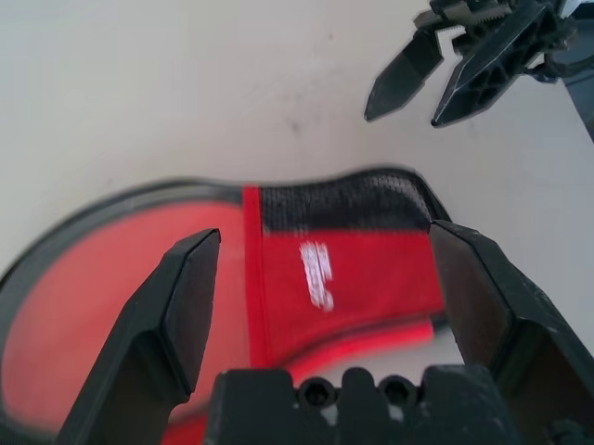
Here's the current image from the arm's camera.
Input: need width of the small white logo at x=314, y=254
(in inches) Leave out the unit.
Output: 0.6
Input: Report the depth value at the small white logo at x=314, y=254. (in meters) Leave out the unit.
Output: 0.222
